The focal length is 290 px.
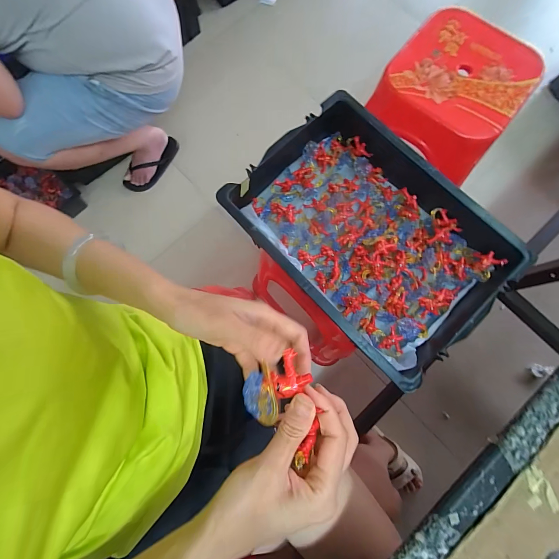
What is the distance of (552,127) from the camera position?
4.093 feet

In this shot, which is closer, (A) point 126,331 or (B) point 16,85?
(A) point 126,331

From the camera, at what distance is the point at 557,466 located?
0.277 meters

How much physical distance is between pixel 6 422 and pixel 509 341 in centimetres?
125.8

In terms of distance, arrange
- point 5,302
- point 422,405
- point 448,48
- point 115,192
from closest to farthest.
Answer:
point 5,302 → point 448,48 → point 422,405 → point 115,192

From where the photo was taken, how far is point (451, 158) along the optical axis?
70.4cm

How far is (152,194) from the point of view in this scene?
1262 millimetres

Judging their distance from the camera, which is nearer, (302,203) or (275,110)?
(302,203)

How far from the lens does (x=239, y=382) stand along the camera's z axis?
1.372 feet

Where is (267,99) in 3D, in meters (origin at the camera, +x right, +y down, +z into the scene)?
(-0.057, -0.861, 1.412)

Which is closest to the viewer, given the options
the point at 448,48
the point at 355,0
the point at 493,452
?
the point at 493,452

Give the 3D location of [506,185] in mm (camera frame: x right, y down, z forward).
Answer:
(896, -372, 1159)

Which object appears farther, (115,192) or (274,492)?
(115,192)

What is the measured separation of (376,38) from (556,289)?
4.454 feet

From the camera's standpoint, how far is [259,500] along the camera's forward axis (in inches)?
7.26

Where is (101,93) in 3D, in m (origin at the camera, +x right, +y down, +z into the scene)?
(-0.474, -0.496, 0.784)

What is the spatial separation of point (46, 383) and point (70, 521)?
11.0 centimetres

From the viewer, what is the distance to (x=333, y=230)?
56.2 centimetres

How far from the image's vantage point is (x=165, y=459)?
0.312 meters

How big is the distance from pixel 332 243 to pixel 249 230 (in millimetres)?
167

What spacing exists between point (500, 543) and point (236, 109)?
1.644 m

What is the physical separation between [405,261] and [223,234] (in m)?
0.752

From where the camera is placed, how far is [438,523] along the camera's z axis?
0.275 m
